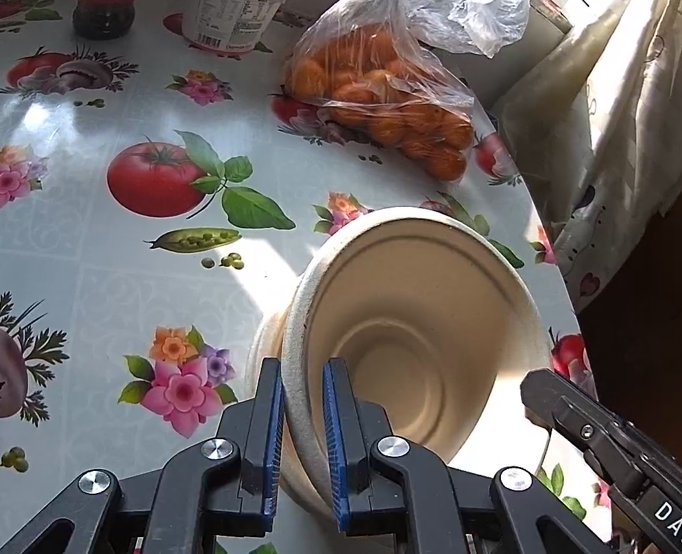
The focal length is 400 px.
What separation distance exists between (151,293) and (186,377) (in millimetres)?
51

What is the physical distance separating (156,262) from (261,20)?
0.278m

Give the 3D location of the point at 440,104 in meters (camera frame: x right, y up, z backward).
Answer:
(0.099, 0.164, -0.349)

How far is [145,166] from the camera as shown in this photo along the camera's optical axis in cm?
23.7

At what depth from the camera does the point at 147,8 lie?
0.346m

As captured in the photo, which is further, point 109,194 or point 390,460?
point 109,194

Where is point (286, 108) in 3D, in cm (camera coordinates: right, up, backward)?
(-4.8, 15.5, -34.2)

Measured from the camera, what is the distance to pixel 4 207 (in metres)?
0.173

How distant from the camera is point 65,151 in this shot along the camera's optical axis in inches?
8.33

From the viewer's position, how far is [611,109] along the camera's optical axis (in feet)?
1.468

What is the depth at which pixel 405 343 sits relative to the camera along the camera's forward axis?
0.185 metres

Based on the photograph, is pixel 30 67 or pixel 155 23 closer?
pixel 30 67

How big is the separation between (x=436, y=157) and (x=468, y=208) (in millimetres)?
62

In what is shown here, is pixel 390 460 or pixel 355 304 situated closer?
pixel 390 460

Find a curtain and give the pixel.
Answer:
[645,80]

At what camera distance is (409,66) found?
0.350 metres

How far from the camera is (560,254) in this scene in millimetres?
556

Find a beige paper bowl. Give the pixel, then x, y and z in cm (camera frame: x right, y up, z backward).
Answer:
(418, 340), at (3.8, -3.0, -18.7)

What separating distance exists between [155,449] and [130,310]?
0.074 meters

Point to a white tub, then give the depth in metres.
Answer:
(237, 2), 0.297 metres
